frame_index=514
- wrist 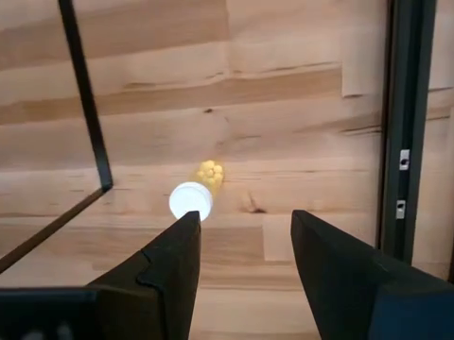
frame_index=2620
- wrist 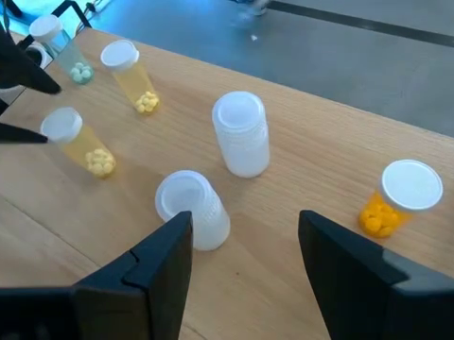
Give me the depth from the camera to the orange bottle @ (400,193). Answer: 14.6 centimeters
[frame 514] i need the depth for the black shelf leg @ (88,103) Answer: 24.7 centimeters
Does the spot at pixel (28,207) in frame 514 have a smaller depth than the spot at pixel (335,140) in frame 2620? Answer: No
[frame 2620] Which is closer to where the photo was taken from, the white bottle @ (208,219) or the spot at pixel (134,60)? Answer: The white bottle @ (208,219)
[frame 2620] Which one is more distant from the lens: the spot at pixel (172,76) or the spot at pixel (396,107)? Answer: The spot at pixel (396,107)
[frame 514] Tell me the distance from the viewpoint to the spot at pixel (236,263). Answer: 27.7 centimeters
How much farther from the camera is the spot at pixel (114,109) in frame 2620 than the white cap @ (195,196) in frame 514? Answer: 8.6 centimeters
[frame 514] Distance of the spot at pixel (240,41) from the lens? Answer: 21.9 centimeters
